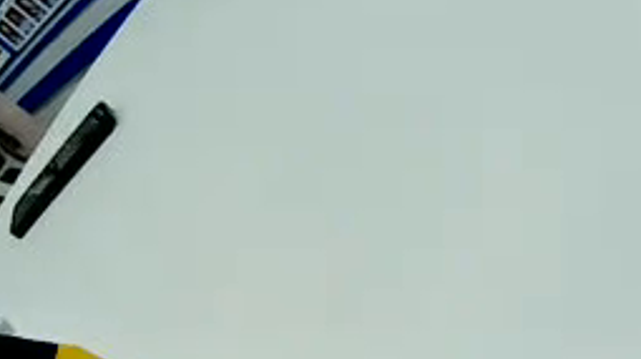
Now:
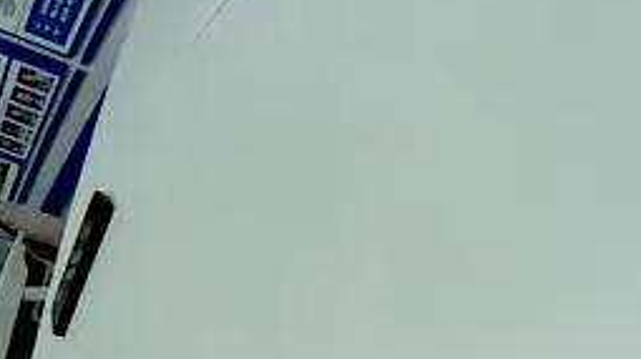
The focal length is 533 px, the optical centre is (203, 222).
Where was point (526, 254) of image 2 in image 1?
[629, 329]
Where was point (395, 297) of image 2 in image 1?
[472, 325]
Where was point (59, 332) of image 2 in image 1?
[16, 233]
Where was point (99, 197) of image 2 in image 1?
[103, 108]
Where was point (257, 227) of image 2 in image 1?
[305, 197]
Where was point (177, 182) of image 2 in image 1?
[205, 120]
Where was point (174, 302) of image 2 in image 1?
[174, 244]
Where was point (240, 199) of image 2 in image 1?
[287, 161]
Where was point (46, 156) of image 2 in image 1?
[39, 54]
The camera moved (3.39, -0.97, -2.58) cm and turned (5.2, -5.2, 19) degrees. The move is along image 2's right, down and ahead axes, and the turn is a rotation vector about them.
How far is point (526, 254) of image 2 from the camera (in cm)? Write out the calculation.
Match in image 1: (629, 329)
Lens distortion: too large to triangulate
Estimated depth: about 10.5 cm
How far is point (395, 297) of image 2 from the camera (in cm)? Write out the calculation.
Match in image 1: (472, 325)
Lens distortion: too large to triangulate
Estimated depth: about 14.1 cm
